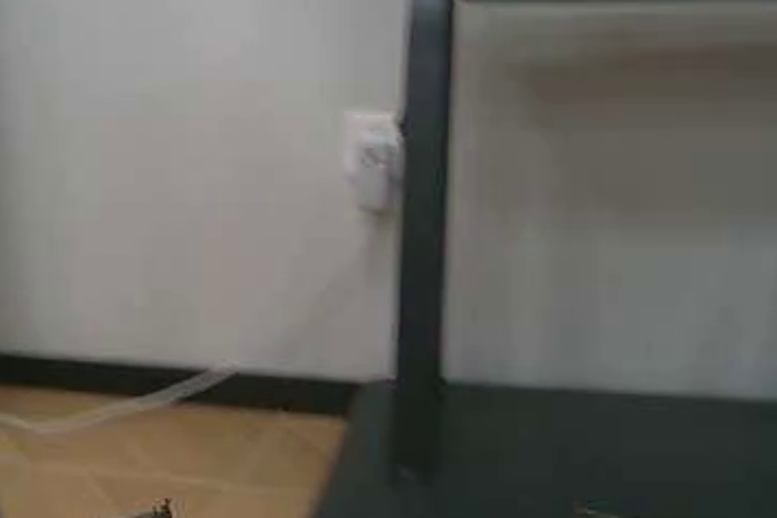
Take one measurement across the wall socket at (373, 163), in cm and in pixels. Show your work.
True size ≈ 12.9 cm
Edges: (373, 112), (373, 210)
Apparent size = 210 - 112 = 98 px
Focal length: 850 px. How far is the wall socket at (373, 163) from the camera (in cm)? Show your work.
Depth = focal length × true size / apparent size = 850 × 12.9 / 98 = 111.9 cm
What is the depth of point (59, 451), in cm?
114.9
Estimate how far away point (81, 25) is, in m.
1.180
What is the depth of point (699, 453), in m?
0.945
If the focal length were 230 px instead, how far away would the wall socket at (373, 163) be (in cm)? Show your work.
Depth = focal length × true size / apparent size = 230 × 12.9 / 98 = 30.3 cm
